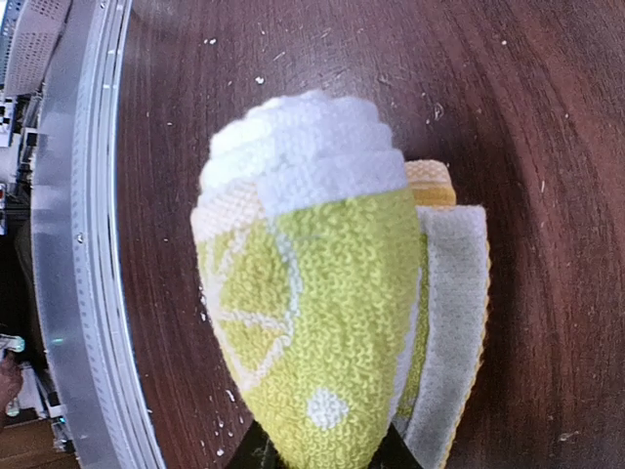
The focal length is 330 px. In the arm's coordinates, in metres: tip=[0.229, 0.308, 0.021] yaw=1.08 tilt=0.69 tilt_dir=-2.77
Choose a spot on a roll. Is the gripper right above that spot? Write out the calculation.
Roll: at (312, 313)
Where the gripper would land: (345, 391)
Error right in the image ≈ 0.019 m, after correcting for the viewing angle (in raw pixels, the point is left of the landing spot)
Error up in the image ≈ 0.041 m
Image right, in the arm's axes = (cos(yaw), sin(yaw)) = (cos(1.08), sin(1.08)) = (0.471, 0.882)
Image up, in the arm's axes = (-sin(yaw), cos(yaw)) = (-0.882, 0.471)
Move = error right × image right + error up × image up = 0.019 × (0.471, 0.882) + 0.041 × (-0.882, 0.471) = (-0.027, 0.036) m
Target = tip + move = (0.229, 0.308) + (-0.027, 0.036) = (0.202, 0.344) m
Length of the move = √((-0.027)² + 0.036²) = 0.045 m
Lined up (within 0.02 m)? 0.045 ≥ 0.02, so no
